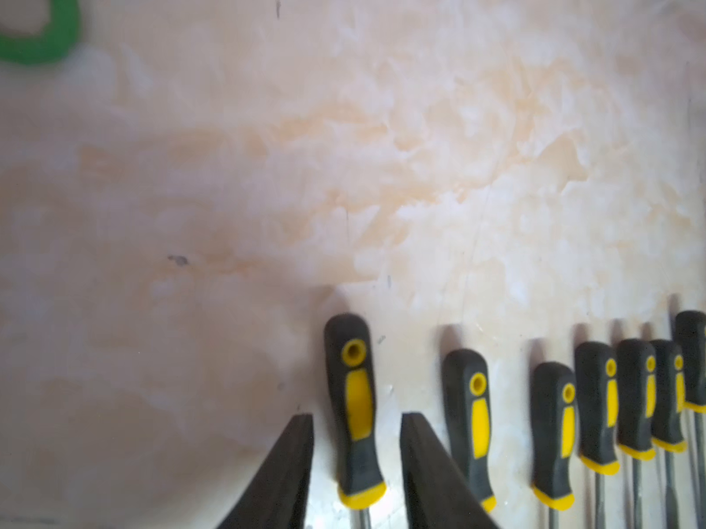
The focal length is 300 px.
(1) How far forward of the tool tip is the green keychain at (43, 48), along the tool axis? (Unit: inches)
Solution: 1.5
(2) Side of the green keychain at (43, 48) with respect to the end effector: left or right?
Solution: left
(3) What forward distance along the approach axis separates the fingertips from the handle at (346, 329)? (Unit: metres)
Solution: 0.019
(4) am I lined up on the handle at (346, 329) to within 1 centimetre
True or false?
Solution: false
